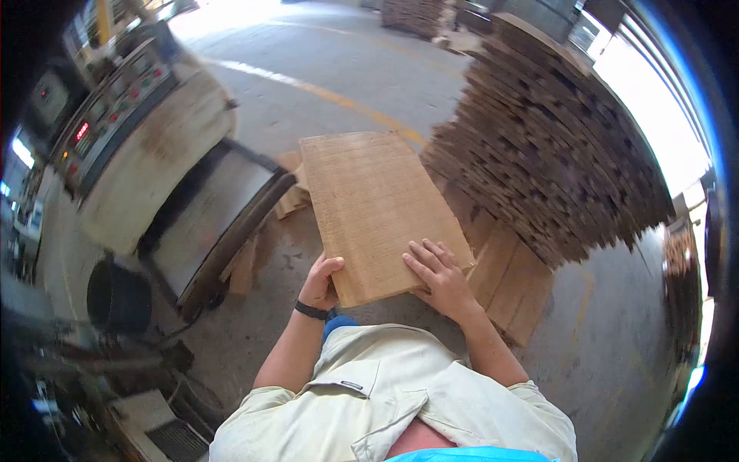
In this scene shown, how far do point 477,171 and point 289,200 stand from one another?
1.261 metres

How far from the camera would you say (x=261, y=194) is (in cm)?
81.9

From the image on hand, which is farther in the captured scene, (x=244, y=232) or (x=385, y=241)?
(x=244, y=232)

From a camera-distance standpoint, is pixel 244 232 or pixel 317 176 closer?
pixel 317 176

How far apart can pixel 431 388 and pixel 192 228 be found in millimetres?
1010

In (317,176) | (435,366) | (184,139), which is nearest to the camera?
(435,366)

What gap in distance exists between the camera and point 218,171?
2.797ft

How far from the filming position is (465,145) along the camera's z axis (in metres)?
0.963

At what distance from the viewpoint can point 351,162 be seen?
57.5cm

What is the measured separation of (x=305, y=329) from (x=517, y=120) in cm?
102.6

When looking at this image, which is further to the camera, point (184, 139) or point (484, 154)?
point (484, 154)

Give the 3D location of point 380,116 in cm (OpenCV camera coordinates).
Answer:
(14.5, -105.5, 176.6)

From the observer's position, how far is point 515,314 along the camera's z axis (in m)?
1.021

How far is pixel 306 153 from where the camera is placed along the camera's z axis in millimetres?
576

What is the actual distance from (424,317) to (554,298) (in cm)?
128.0

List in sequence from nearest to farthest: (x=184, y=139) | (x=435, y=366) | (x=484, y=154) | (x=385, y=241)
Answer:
1. (x=435, y=366)
2. (x=385, y=241)
3. (x=184, y=139)
4. (x=484, y=154)

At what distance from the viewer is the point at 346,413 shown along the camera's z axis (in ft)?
0.708

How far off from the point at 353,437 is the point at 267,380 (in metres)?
0.262

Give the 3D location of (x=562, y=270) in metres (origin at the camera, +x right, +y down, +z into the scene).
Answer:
(1.848, 0.253, 1.595)

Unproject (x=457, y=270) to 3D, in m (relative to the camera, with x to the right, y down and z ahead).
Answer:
(0.187, 0.053, 0.440)

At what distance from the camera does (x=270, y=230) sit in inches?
63.81

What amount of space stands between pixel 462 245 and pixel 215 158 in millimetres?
1026

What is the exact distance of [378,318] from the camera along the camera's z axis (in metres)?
1.559
